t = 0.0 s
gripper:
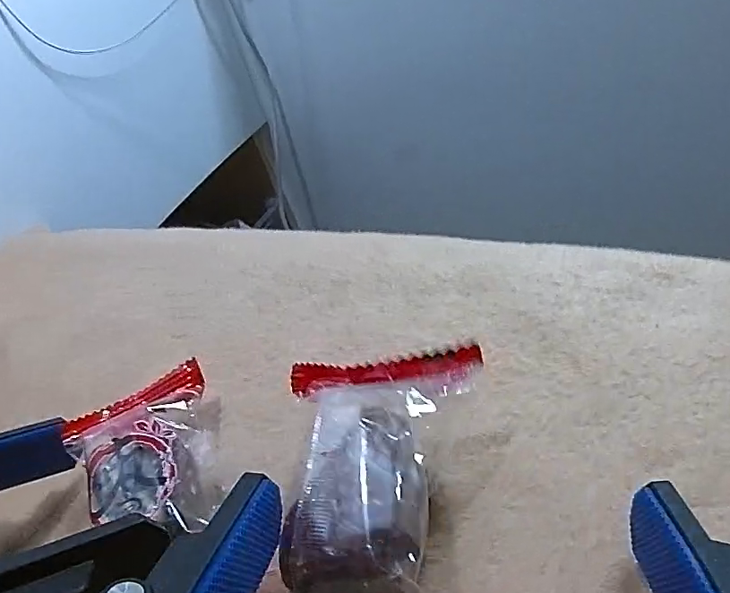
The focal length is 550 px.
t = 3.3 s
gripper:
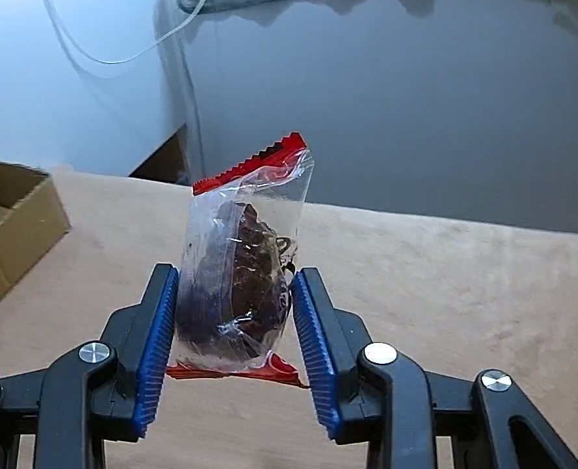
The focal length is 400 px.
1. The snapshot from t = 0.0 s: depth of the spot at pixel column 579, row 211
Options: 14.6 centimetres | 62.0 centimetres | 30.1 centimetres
62.0 centimetres
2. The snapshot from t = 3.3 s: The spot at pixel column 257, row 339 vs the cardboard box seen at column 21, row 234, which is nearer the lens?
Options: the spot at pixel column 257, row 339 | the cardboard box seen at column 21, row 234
the spot at pixel column 257, row 339
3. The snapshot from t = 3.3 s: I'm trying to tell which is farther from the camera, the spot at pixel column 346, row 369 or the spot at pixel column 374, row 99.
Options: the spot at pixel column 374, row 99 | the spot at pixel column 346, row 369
the spot at pixel column 374, row 99
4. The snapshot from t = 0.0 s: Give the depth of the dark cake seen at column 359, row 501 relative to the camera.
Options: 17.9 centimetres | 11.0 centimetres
11.0 centimetres
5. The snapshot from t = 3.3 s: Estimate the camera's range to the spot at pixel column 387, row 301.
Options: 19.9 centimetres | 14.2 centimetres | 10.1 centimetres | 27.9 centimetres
27.9 centimetres
